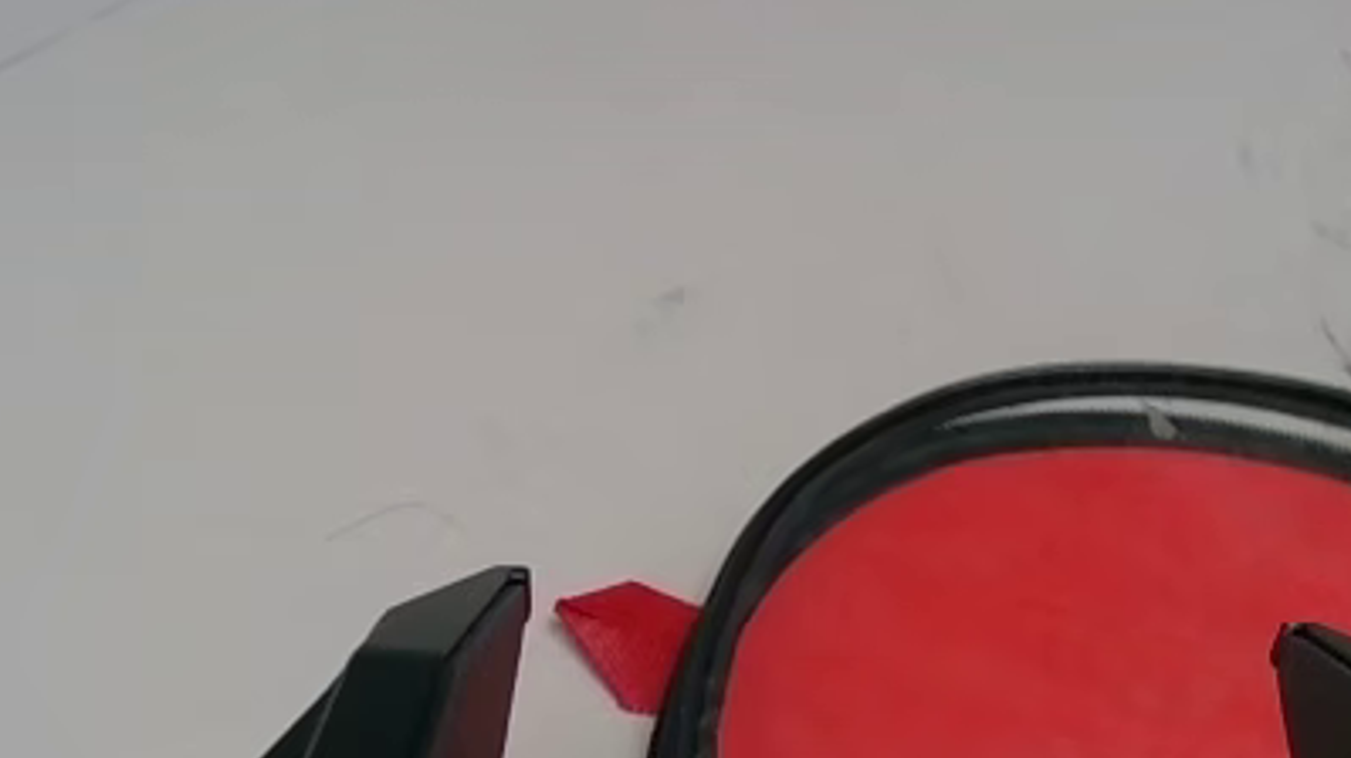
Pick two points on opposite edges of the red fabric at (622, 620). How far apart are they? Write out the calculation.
True size ≈ 2.1 cm
Edge pixels: (599, 677), (637, 583)
Size in pixels = √((637 − 599)² + (677 − 583)²) = 101 px
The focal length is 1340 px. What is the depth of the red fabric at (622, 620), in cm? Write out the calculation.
Depth = focal length × true size ÷ size in pixels = 1340 × 2.1 ÷ 101 = 27.9 cm
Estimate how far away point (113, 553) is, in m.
0.261
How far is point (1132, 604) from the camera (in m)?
0.257
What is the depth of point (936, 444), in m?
0.278
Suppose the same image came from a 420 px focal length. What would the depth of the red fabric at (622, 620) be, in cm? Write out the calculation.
Depth = focal length × true size ÷ size in pixels = 420 × 2.1 ÷ 101 = 8.7 cm
